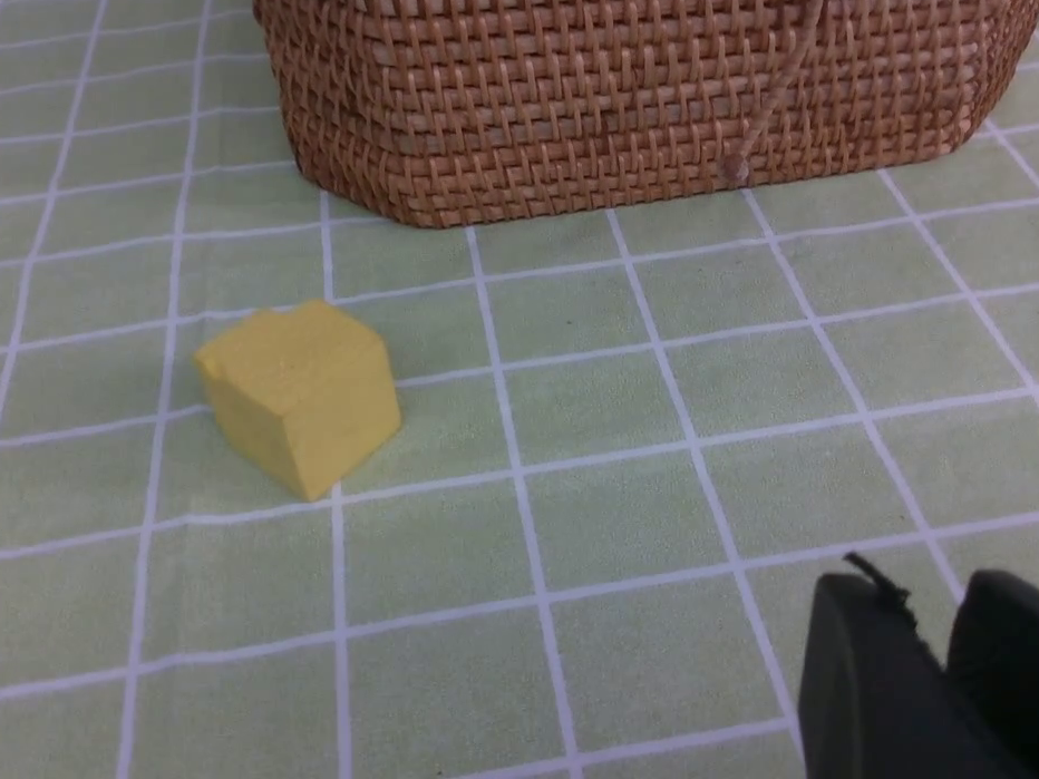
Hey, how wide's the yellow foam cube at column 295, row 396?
I'd estimate 5.0 cm.

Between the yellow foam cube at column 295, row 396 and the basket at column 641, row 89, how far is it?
14.9 cm or so.

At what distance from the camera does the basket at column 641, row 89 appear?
Roughly 31.1 cm from the viewpoint.

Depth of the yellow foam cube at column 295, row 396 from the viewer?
About 24.2 cm from the camera.

